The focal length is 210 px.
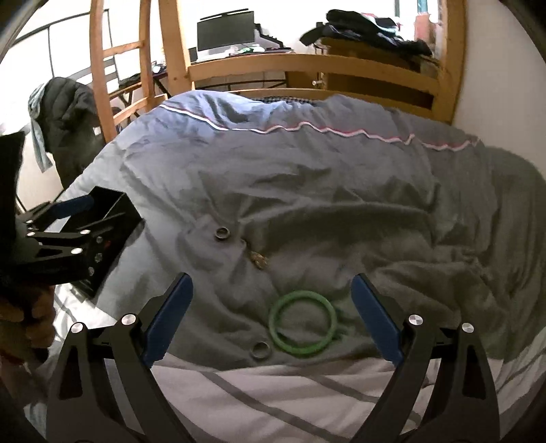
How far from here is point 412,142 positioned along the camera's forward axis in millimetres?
377

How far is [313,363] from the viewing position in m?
0.17

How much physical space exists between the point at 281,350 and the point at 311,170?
10.41 inches

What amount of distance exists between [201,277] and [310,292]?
133 mm

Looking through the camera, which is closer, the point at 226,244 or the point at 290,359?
the point at 290,359

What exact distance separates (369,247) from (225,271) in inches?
7.52

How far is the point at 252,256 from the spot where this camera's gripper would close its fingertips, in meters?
0.15

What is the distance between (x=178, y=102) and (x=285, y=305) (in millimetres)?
593

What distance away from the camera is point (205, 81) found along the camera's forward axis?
1.66 m

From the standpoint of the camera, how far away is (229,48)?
1.34 metres

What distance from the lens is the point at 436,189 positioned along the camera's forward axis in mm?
281

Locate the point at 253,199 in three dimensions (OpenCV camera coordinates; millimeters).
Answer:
(-29, -31, 305)

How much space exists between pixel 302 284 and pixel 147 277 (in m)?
0.20

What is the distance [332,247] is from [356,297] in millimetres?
169

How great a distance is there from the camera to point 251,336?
0.662ft

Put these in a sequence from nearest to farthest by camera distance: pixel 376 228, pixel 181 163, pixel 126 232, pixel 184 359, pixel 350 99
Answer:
pixel 184 359, pixel 376 228, pixel 126 232, pixel 181 163, pixel 350 99

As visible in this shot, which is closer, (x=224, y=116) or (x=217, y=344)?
(x=217, y=344)

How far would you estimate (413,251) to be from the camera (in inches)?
9.36

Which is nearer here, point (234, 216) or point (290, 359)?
point (290, 359)

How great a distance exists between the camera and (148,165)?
1.270 feet

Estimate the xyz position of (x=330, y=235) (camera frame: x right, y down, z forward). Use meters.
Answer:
(0.076, 0.020, 0.272)

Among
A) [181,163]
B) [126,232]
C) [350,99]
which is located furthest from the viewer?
[350,99]

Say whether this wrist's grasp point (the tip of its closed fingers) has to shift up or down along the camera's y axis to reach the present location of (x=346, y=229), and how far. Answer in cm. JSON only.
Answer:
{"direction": "up", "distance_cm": 2.4}

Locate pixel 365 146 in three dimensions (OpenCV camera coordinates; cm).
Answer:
(19.1, -15.5, 38.9)

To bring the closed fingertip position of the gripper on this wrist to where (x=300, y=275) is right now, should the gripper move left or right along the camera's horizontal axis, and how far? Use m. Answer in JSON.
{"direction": "right", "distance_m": 0.031}

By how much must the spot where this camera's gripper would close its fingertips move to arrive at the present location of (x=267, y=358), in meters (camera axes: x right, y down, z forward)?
(-0.007, 0.103, 0.052)

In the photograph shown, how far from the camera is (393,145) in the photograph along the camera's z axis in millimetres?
391
